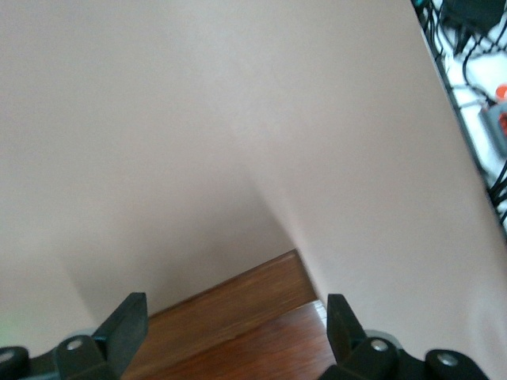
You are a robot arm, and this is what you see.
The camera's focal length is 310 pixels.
Up or down from the gripper's aim in the wrist cam: how far to the box seen at [238, 317] (inches)?
down by 4.7 inches
Along the tool's pointing axis, how far past the tip is the box seen at [238, 317] (inches)?
9.0 inches
